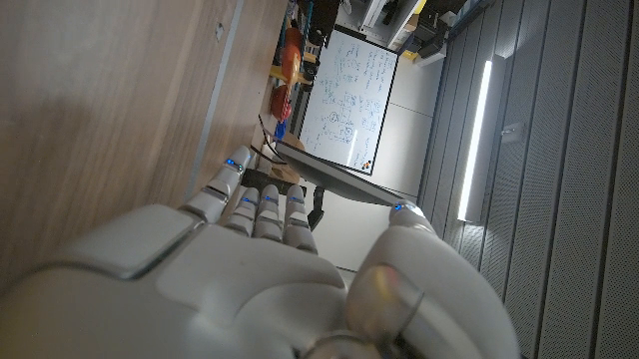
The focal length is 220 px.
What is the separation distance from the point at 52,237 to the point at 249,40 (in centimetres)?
31.3

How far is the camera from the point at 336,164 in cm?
210.3

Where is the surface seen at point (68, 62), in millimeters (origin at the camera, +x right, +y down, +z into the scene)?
(-109, -50, 98)

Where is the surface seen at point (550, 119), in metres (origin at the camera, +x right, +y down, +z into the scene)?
(1.427, -0.369, 1.341)

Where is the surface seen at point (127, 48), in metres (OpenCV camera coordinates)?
(-0.107, -0.072, 0.126)

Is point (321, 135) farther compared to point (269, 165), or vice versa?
point (321, 135)

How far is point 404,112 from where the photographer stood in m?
2.470

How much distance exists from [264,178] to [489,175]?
179.8 cm

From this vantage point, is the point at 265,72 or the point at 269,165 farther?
the point at 269,165

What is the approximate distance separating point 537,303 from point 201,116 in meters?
1.761

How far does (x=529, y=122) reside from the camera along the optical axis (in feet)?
4.785

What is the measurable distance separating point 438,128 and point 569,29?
42.54 inches

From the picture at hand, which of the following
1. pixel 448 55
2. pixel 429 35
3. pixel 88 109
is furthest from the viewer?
pixel 448 55

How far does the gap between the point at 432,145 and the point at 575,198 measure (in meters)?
1.341

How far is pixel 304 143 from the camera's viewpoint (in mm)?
2065

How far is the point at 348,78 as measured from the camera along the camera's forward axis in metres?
2.118

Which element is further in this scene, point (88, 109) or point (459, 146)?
point (459, 146)

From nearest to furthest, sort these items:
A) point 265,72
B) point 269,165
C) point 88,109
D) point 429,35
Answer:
point 88,109
point 265,72
point 269,165
point 429,35

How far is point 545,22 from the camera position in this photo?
1.506 metres

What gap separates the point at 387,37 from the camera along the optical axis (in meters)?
2.366

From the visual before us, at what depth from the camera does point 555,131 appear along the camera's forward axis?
129.7cm

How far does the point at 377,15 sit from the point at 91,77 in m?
2.636

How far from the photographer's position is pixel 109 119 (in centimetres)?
12.6
